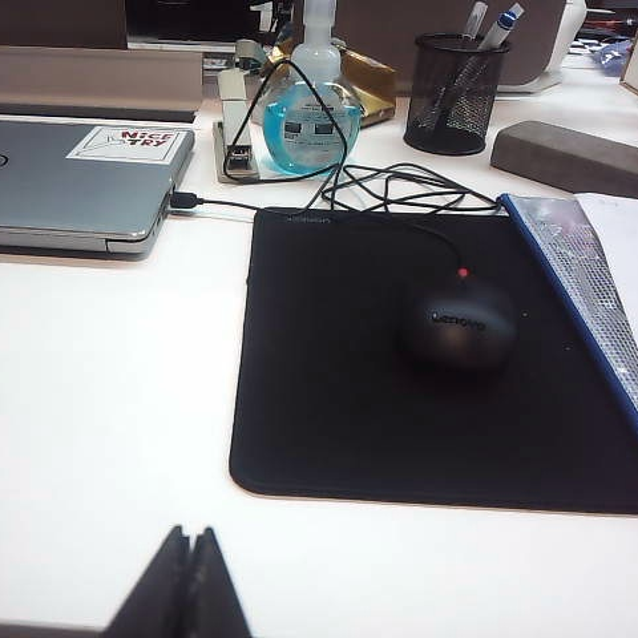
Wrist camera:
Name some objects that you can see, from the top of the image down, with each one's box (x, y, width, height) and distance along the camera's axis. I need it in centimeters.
blue hand sanitizer bottle: [263, 0, 100, 174], 52.7 cm
white blue pen: [478, 3, 46, 48], 53.6 cm
black mesh pen holder: [404, 33, 106, 123], 56.9 cm
blue plastic package: [593, 39, 38, 38], 91.9 cm
black cable: [322, 162, 176, 52], 55.4 cm
black cable: [169, 191, 94, 20], 47.5 cm
black computer mouse: [400, 268, 117, 103], 31.2 cm

